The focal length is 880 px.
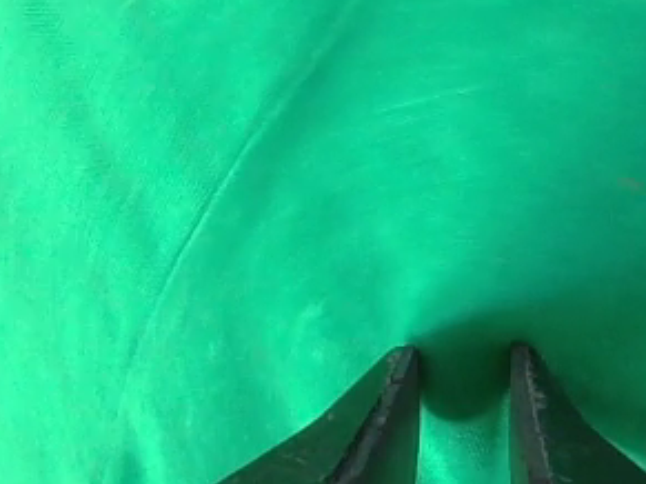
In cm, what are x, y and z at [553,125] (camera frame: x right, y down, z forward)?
(3.4, -1.7, 12.5)

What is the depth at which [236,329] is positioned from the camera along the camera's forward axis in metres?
0.168

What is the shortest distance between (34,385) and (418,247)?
0.098 metres

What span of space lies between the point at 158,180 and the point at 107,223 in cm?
1.6

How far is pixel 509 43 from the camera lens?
0.123 meters

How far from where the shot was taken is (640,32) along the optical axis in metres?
0.115

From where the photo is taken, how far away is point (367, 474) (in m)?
0.106

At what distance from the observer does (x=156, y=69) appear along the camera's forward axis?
0.153 metres

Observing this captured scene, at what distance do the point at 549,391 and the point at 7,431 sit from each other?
0.137 metres

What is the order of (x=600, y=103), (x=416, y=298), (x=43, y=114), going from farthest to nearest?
1. (x=43, y=114)
2. (x=416, y=298)
3. (x=600, y=103)

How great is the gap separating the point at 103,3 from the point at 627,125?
0.087 m

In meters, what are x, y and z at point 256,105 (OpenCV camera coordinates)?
(-0.010, -0.022, 0.147)

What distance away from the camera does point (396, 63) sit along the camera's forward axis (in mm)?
132

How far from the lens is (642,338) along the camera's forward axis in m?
0.130

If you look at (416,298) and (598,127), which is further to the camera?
(416,298)

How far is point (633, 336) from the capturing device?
13.0 cm

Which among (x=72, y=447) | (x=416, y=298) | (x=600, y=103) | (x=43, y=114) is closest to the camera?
(x=600, y=103)

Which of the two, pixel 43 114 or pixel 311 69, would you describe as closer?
pixel 311 69

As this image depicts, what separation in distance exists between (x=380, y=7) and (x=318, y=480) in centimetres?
7.2

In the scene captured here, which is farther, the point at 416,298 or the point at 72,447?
the point at 72,447

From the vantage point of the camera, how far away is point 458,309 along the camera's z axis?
0.143 m

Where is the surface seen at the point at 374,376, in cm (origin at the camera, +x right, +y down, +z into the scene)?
(0.8, 2.0, 13.1)

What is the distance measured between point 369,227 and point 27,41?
68 mm
